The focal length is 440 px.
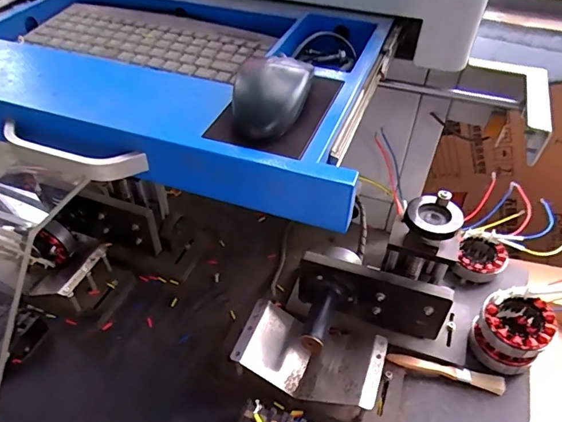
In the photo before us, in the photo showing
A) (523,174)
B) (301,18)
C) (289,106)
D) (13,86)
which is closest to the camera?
(289,106)

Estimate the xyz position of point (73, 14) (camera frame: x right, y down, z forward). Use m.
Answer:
(-0.249, -0.232, 0.542)

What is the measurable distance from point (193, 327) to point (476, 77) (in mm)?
509

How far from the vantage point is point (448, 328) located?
0.62 meters

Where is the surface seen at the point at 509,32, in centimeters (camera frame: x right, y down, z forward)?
(55.9, -43.4, 113.2)

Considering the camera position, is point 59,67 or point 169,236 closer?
point 59,67

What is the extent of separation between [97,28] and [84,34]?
0.060ft

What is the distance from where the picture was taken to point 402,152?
0.68 m

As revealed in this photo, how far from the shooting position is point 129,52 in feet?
1.60

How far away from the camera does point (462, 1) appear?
1.609ft

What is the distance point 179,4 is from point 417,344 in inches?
21.15

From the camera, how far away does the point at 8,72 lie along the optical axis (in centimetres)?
41.0

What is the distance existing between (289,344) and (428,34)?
40.8cm

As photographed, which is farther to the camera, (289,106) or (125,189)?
(125,189)

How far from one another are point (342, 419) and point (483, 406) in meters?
0.19

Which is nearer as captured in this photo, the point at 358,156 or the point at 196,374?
the point at 196,374

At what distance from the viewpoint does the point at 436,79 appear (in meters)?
0.60

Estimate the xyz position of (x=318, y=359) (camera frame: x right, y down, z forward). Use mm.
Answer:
(50, 196, 568)

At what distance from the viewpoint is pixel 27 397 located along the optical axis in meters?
0.58

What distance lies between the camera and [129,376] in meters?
0.59

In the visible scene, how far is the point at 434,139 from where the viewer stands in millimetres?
657

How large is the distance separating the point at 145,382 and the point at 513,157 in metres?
1.15

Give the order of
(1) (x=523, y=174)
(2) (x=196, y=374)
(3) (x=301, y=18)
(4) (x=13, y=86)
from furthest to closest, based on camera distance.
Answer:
(1) (x=523, y=174)
(2) (x=196, y=374)
(3) (x=301, y=18)
(4) (x=13, y=86)
